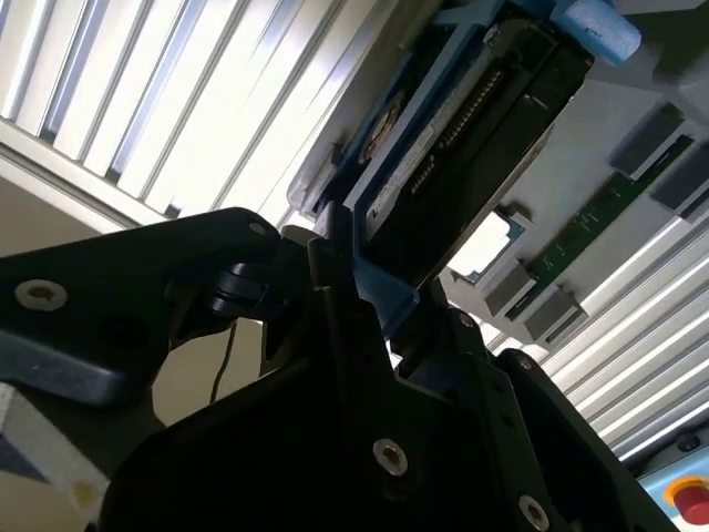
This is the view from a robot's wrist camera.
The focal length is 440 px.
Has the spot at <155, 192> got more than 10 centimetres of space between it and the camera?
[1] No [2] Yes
2
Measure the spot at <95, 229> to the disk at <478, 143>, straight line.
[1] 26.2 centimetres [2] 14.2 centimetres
1
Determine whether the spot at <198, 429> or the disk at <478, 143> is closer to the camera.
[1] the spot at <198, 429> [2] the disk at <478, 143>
1
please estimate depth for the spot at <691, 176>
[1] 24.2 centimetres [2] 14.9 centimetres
1
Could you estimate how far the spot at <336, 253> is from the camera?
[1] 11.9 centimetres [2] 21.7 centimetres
1
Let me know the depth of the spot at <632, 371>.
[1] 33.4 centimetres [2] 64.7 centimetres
1
